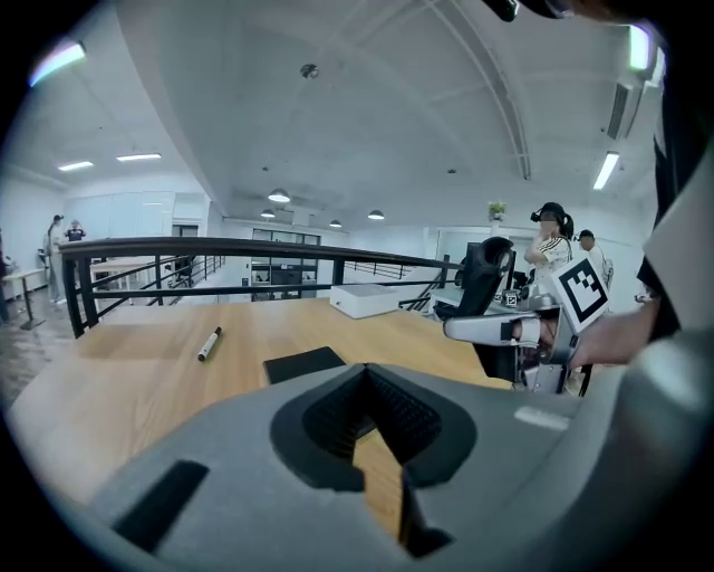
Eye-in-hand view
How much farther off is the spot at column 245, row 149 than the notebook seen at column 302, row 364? The front-to-back separation from the notebook seen at column 302, row 364 back to the spot at column 245, row 149 is 8.3 feet.
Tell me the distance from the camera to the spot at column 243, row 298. In this image, the depth of the spot at column 243, row 298 is roughly 18.7 feet.
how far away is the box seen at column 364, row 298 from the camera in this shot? The scene depth at the box seen at column 364, row 298 is 2.0 feet.
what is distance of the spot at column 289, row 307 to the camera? The picture puts the spot at column 289, row 307 at a depth of 2.1 feet.
